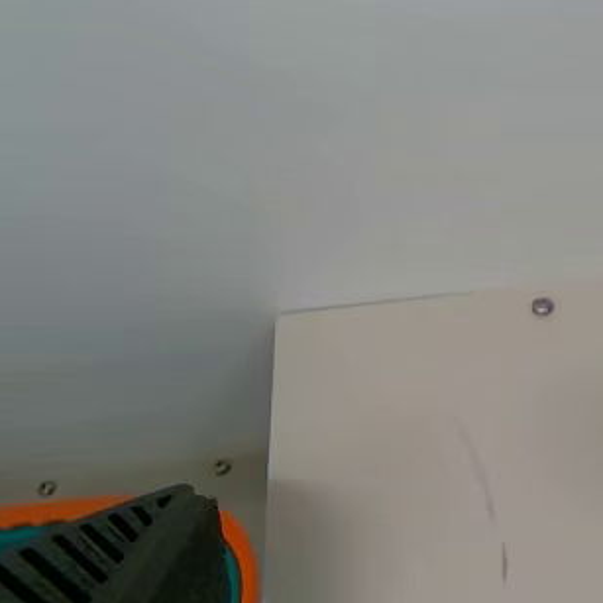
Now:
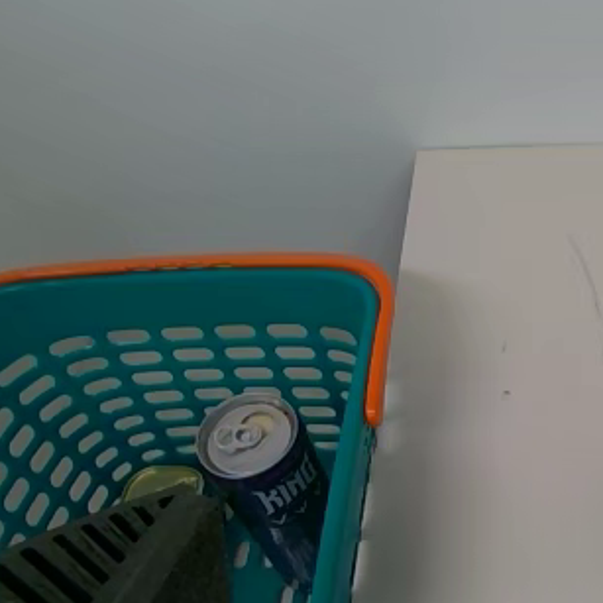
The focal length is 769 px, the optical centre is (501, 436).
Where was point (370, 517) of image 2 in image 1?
out of view
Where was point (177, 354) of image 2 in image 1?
hidden
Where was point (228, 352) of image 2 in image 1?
hidden
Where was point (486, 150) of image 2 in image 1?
[353, 308]
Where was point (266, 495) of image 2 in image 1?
out of view
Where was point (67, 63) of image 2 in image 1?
out of view
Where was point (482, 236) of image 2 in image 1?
[356, 425]
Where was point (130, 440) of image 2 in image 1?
out of view
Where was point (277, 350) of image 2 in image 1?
hidden
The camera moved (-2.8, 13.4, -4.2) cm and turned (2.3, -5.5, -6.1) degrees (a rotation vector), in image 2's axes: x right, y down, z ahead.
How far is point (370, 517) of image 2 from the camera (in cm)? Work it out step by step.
Match in image 1: out of view, so can't triangulate
Estimated depth ≈ 38.9 cm
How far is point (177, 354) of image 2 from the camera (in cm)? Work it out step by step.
Match in image 1: hidden, so can't triangulate
Estimated depth ≈ 48.9 cm
